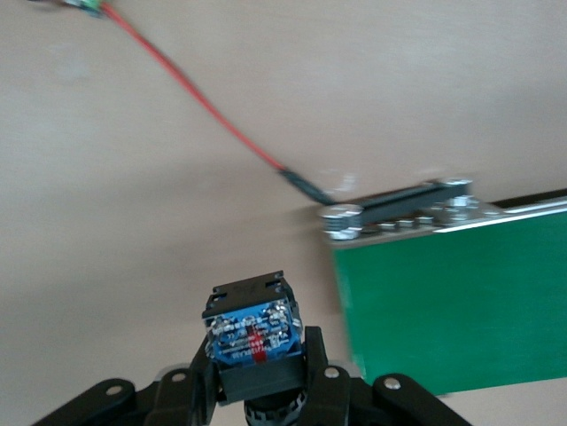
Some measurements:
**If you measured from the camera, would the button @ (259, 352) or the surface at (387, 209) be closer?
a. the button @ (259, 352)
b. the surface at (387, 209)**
a. the button @ (259, 352)

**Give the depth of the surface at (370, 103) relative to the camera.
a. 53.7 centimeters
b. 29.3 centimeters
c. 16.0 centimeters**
b. 29.3 centimeters

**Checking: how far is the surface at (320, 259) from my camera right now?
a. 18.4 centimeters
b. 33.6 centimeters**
b. 33.6 centimeters

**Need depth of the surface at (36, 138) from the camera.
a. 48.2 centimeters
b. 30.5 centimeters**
b. 30.5 centimeters

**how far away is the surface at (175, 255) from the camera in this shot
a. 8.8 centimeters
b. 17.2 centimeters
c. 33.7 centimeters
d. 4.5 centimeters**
c. 33.7 centimeters

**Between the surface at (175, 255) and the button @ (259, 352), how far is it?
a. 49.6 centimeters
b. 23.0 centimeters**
b. 23.0 centimeters

